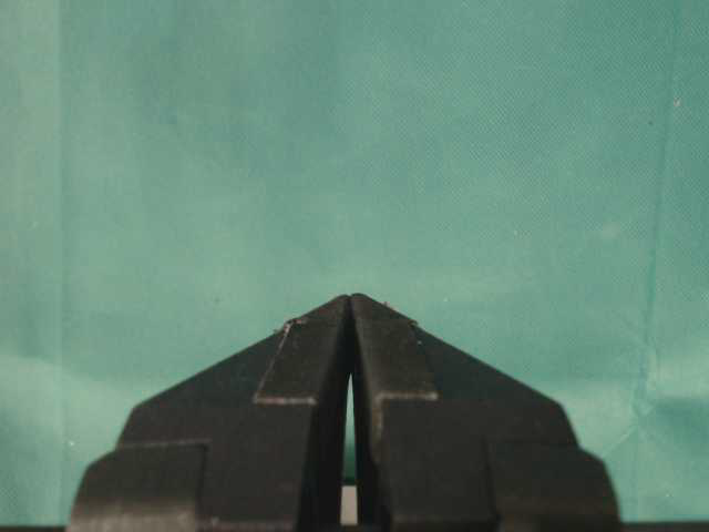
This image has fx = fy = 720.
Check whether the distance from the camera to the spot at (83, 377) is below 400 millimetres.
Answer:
Yep
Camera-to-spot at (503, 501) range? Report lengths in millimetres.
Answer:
Around 75 millimetres
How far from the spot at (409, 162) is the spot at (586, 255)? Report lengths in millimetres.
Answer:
Around 75 millimetres
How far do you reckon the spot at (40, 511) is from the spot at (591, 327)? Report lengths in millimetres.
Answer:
Around 221 millimetres
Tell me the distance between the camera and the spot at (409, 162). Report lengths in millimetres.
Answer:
Around 258 millimetres
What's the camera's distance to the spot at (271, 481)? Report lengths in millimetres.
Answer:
Around 78 millimetres
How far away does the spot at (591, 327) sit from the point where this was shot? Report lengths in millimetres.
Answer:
Around 274 millimetres
